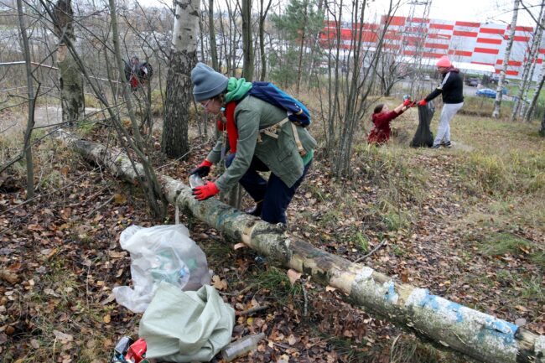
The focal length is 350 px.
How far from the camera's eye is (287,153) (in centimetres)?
264

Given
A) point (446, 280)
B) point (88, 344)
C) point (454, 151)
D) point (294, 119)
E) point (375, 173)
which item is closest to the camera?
point (88, 344)

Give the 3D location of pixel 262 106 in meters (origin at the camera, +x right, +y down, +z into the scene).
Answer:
(-0.07, -0.53, 2.47)

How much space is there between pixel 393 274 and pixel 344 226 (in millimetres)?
825

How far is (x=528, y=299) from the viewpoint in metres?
3.02

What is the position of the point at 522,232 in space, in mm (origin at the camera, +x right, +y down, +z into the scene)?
(2873, 587, 4031)

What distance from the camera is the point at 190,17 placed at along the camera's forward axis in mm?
4266

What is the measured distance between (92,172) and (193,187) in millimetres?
1850

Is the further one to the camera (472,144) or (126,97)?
(472,144)

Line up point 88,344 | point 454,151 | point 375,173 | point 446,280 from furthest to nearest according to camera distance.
point 454,151 > point 375,173 > point 446,280 > point 88,344

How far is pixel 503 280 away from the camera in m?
3.30

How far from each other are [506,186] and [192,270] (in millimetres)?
5132

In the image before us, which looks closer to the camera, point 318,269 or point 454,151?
point 318,269

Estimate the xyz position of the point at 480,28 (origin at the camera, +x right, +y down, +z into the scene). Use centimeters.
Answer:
(1652, -1217, 2784)

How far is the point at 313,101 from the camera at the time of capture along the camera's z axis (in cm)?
862

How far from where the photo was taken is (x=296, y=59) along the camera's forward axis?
46.1 feet

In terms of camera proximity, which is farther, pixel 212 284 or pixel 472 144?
pixel 472 144

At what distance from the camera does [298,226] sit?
3818mm

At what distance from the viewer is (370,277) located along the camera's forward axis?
7.43ft

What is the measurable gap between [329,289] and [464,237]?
2.53 meters

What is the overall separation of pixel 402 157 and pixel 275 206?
3665 mm

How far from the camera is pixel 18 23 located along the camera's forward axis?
157 inches

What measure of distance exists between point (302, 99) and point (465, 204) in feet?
16.0
